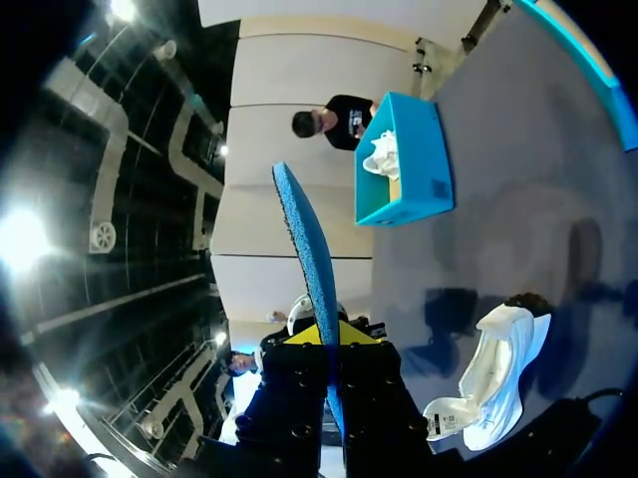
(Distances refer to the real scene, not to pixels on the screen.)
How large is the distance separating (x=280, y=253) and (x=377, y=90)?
1.812 metres

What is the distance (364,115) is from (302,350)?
1738 mm

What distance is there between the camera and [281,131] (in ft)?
5.603

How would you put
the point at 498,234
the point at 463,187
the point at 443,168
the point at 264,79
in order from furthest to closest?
the point at 264,79, the point at 443,168, the point at 463,187, the point at 498,234

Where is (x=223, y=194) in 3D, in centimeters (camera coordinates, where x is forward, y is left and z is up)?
(176.5, 103.4, 47.9)

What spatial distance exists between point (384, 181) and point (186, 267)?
539.9 cm

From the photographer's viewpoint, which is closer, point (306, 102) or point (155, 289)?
point (306, 102)

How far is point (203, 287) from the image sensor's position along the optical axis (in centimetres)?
504.4

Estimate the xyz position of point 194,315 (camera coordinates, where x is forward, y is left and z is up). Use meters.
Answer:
(4.593, 3.752, -1.912)

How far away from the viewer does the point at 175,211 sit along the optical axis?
12.749 feet

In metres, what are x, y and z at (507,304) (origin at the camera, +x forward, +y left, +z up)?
(0.196, -0.230, -0.078)

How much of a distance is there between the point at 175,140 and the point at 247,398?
5020mm

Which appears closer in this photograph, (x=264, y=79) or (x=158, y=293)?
(x=264, y=79)

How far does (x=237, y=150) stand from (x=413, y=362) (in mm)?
2064

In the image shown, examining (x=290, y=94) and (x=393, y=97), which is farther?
(x=290, y=94)

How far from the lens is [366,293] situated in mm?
1870

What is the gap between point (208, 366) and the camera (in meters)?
4.653

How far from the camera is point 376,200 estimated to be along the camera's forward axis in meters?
0.769

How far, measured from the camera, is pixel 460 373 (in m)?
0.331

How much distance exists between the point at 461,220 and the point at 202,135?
5.943 metres

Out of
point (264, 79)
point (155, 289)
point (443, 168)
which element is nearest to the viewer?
point (443, 168)

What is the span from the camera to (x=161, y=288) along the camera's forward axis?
3462 mm

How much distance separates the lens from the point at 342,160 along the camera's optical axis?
1.867 m
